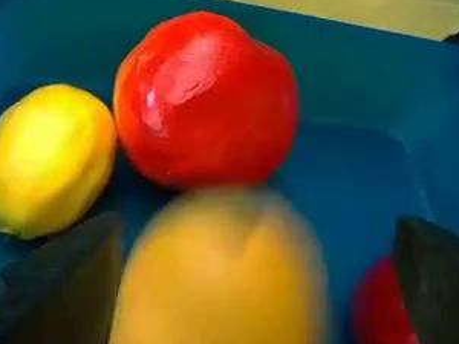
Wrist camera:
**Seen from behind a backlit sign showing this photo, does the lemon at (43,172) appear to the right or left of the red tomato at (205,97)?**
right

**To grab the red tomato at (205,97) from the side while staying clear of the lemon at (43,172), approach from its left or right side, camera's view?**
right

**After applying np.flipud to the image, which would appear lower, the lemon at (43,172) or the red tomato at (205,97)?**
the red tomato

